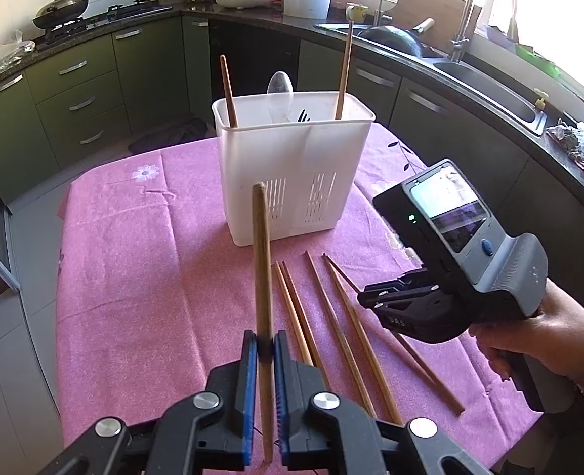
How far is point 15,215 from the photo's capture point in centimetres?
123.6

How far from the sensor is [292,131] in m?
0.25

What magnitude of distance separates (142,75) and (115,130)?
0.35 metres

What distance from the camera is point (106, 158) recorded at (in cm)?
156.7

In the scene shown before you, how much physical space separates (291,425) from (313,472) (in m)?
0.20

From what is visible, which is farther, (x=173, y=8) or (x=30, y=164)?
(x=173, y=8)

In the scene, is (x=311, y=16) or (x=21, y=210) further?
(x=21, y=210)

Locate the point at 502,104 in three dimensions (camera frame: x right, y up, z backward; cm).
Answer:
(76.2, 49.0, -85.7)

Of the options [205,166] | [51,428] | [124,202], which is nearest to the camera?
[124,202]

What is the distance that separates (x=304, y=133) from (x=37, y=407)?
1.21 metres

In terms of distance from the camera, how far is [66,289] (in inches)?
11.28

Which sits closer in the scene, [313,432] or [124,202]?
[313,432]

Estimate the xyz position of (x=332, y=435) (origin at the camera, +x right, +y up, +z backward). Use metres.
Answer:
(0.011, -0.049, -0.066)

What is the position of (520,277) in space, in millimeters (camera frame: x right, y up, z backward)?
(140, -20, -150)

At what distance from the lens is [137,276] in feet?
1.03

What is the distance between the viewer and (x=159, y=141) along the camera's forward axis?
168.9 centimetres

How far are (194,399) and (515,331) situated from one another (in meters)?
0.19

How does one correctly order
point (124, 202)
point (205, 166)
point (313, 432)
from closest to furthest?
point (313, 432)
point (124, 202)
point (205, 166)

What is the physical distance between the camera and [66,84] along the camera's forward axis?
1.11 metres

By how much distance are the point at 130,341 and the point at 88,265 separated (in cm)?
12.1

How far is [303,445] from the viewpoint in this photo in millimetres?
64

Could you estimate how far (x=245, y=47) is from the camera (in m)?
1.14

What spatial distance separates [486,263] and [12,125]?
1.78 metres
